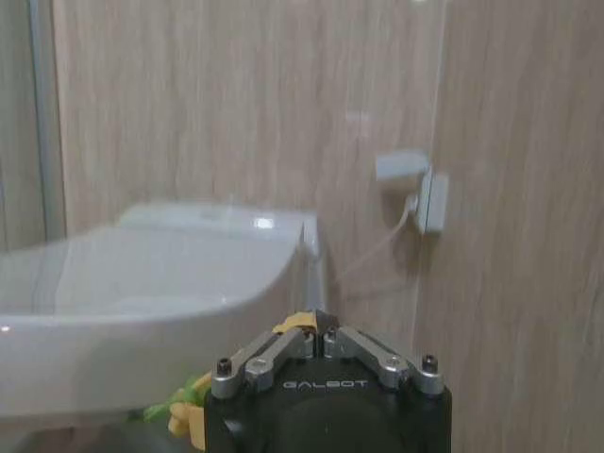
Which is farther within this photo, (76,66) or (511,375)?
(76,66)

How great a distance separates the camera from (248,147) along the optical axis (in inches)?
33.10

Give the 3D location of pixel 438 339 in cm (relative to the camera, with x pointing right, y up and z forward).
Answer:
(28.3, -17.1, 65.0)

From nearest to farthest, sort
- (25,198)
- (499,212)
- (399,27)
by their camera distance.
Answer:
1. (499,212)
2. (399,27)
3. (25,198)

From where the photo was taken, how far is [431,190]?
0.68 metres

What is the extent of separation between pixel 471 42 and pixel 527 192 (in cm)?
30.3

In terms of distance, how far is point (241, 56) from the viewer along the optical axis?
808 millimetres

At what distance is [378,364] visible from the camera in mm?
130

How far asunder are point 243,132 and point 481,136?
22.74 inches

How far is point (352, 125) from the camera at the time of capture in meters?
0.81

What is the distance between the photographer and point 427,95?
0.77 m

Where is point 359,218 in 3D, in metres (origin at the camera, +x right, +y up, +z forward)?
(0.146, 0.028, 0.837)

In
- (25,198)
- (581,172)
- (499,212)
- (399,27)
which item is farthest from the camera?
(25,198)

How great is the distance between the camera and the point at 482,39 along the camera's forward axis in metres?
0.52

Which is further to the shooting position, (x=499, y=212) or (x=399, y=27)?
(x=399, y=27)

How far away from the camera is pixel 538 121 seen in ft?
1.18

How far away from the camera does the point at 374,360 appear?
0.438 ft

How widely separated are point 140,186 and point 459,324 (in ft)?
2.81

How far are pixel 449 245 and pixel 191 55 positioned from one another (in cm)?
74.1

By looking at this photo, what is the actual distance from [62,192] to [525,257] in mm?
1146

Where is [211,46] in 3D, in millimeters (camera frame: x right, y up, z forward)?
(-251, 372, 812)

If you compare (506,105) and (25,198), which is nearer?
(506,105)

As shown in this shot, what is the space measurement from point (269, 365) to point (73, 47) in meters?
1.07
